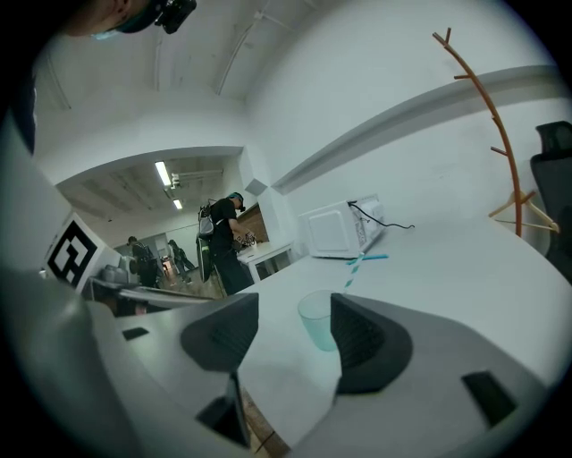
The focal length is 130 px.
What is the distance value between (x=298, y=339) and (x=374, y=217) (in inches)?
24.18

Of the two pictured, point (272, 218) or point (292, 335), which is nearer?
point (292, 335)

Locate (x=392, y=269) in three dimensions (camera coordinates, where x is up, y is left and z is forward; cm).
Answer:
(-13.8, -33.7, 36.6)

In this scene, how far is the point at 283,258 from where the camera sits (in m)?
1.843

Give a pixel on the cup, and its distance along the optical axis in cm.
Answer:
(317, 321), 18.0 cm

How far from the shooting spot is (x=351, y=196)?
105.0cm

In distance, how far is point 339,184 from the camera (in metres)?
1.114

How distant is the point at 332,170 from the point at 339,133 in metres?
0.342

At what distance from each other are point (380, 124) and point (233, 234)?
5.606ft

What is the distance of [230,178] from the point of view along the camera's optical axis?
3036 mm

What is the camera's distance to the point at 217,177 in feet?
12.301

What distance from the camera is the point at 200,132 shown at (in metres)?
1.282

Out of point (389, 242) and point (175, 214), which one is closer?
point (389, 242)

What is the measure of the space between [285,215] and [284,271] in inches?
45.11

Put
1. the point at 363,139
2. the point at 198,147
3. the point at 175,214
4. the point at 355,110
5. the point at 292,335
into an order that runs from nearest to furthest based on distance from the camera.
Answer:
1. the point at 292,335
2. the point at 355,110
3. the point at 363,139
4. the point at 198,147
5. the point at 175,214

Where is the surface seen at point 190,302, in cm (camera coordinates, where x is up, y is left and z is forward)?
(-7.8, 10.2, 11.0)

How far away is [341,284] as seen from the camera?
0.396m

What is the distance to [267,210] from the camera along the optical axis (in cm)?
180.7
